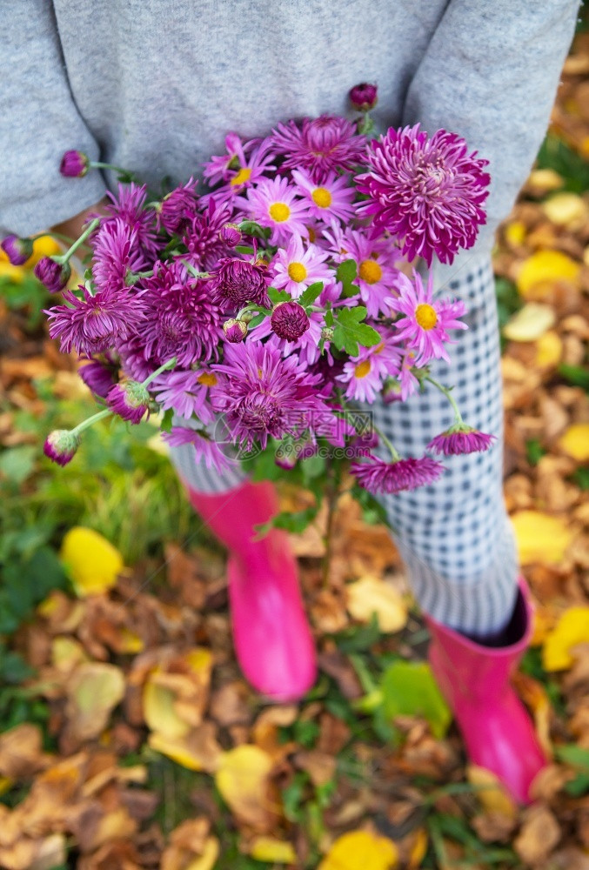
Ranking the pink rubber boot at (261,592) and the magenta chrysanthemum flower at (425,191) by depth, the farther comes out as the pink rubber boot.
Seen from the camera, pixel (556,457) lies at a depth of 1.11 m.
Looking through the camera, the gingham leggings is about 0.79 m away.
Between the pink rubber boot at (261,592) and the gingham leggings at (469,486), the distance is 0.28 m.
